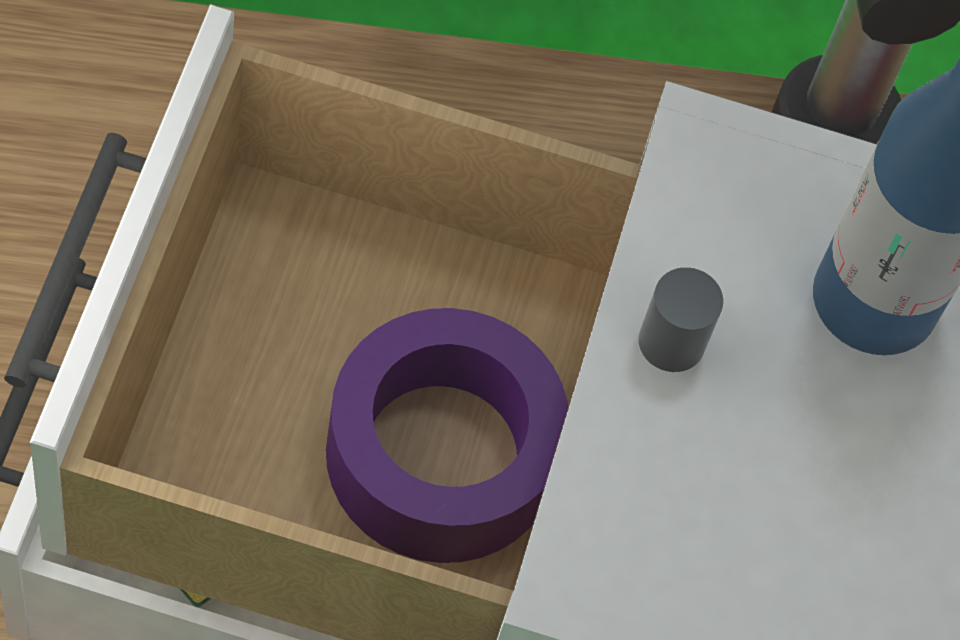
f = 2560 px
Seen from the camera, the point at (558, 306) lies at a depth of 1.32 m.
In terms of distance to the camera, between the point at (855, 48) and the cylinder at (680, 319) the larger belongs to the point at (855, 48).
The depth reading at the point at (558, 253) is 1.33 m.
